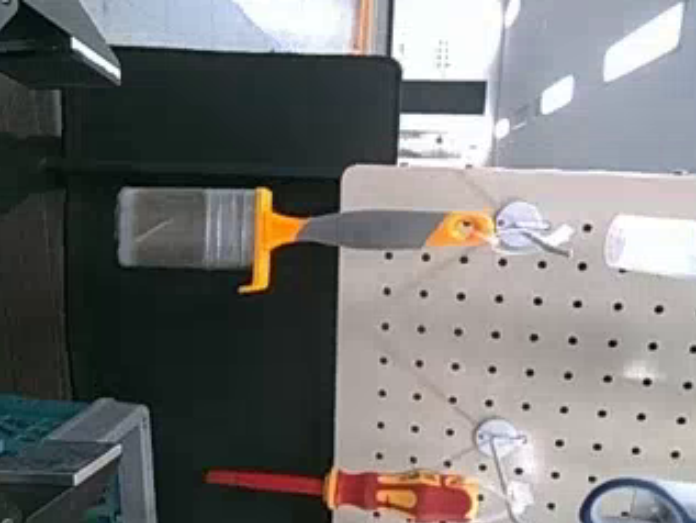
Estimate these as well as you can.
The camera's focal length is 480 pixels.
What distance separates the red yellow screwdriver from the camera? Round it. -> The red yellow screwdriver sits about 30 cm away.
